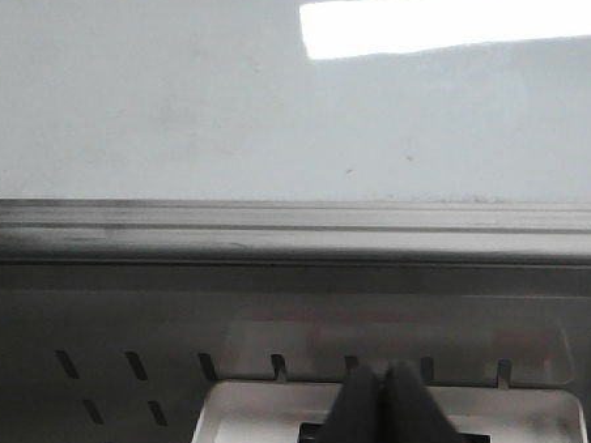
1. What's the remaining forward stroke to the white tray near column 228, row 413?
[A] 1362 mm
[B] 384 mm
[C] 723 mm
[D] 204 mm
D
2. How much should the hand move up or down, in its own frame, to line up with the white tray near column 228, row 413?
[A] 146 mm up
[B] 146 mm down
B
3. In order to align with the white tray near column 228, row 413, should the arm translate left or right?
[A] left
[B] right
A
